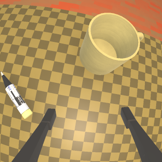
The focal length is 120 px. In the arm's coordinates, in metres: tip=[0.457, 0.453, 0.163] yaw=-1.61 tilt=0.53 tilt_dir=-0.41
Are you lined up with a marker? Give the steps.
Marker: pixel (16, 97)
Where the gripper would land: (75, 108)
Error right in the image ≈ -0.102 m
Error up in the image ≈ 0.016 m
Image right, in the arm's axes = (cos(yaw), sin(yaw)) = (cos(-1.61), sin(-1.61)) = (-0.039, -0.999)
Image up, in the arm's axes = (-sin(yaw), cos(yaw)) = (0.999, -0.039)
Move = error right * image right + error up * image up = -0.102 * (-0.039, -0.999) + 0.016 * (0.999, -0.039) = (0.020, 0.101) m
Goal = tip + move = (0.457, 0.453) + (0.020, 0.101) = (0.477, 0.554) m
Length of the move = sqrt(0.020^2 + 0.101^2) = 0.103 m
Lined up (within 0.02 m)? 0.103 >= 0.02, so no
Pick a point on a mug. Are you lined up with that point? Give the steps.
Mug: pixel (110, 42)
Where the gripper would land: (75, 108)
Error right in the image ≈ 0.071 m
Error up in the image ≈ 0.129 m
Image right, in the arm's axes = (cos(yaw), sin(yaw)) = (cos(-1.61), sin(-1.61)) = (-0.039, -0.999)
Image up, in the arm's axes = (-sin(yaw), cos(yaw)) = (0.999, -0.039)
Move = error right * image right + error up * image up = 0.071 * (-0.039, -0.999) + 0.129 * (0.999, -0.039) = (0.126, -0.076) m
Goal = tip + move = (0.457, 0.453) + (0.126, -0.076) = (0.583, 0.377) m
Length of the move = sqrt(0.126^2 + (-0.076)^2) = 0.147 m
Lined up (within 0.02 m)? 0.147 >= 0.02, so no
